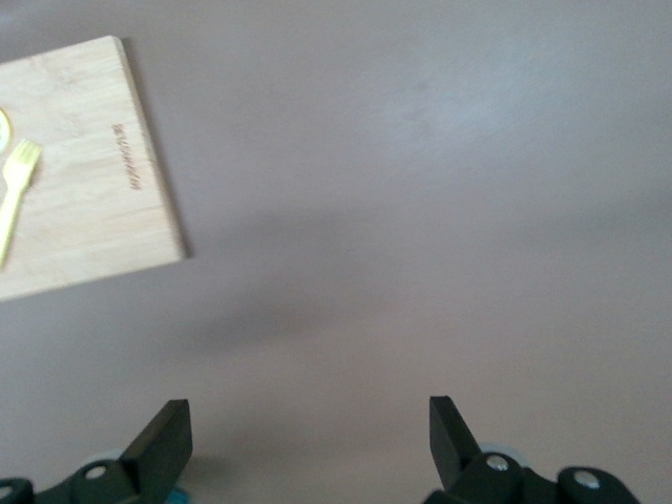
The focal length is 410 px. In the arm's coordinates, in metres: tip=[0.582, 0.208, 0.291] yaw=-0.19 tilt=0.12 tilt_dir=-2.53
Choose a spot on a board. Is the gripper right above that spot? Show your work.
Board: at (97, 217)
Spot straight below the gripper: (348, 254)
Gap right in the picture ≈ -0.266 m
Gap up in the picture ≈ 0.045 m
Picture right, in the arm's axes = (cos(yaw), sin(yaw)) = (cos(-0.19), sin(-0.19)) = (0.982, -0.189)
Picture up, in the arm's axes = (-sin(yaw), cos(yaw)) = (0.189, 0.982)
Move = gap right × picture right + gap up × picture up = -0.266 × (0.982, -0.189) + 0.045 × (0.189, 0.982) = (-0.253, 0.094) m
Goal = tip + move = (0.582, 0.208) + (-0.253, 0.094) = (0.329, 0.302) m
Length of the move = √((-0.253)² + 0.094²) = 0.270 m
Lined up (within 0.02 m)? 0.270 ≥ 0.02, so no
